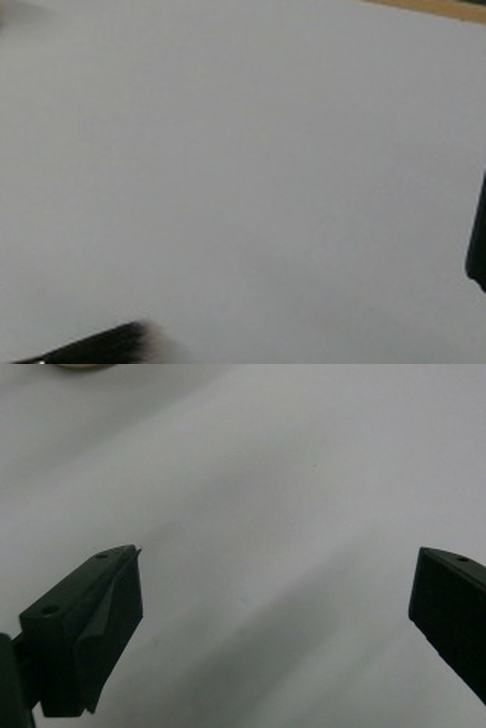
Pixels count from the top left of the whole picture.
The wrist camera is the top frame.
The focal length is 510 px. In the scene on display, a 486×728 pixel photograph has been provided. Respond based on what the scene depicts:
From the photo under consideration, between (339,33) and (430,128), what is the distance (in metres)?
0.111

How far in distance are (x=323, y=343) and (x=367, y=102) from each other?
0.156 metres

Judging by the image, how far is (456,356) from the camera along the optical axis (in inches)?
6.90

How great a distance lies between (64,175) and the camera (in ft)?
0.742

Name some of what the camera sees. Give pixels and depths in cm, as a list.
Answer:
- white table [295,111]: 27.8 cm

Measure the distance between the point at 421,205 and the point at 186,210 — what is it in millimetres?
100

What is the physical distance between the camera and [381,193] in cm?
23.2

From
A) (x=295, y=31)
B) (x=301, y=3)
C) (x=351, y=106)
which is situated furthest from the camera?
(x=301, y=3)

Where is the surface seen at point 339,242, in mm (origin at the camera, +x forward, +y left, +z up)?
(208, -37, -24)

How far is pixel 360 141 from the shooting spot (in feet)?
0.853

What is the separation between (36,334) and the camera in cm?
16.6

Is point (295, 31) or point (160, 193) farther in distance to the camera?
point (295, 31)

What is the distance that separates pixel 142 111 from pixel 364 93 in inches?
4.94

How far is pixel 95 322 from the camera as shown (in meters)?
0.171

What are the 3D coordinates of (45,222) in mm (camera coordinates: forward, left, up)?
(204, 82, -17)

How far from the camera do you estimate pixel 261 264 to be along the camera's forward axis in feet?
0.645

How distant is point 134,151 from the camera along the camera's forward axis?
0.243m

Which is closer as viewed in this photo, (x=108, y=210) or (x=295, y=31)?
(x=108, y=210)
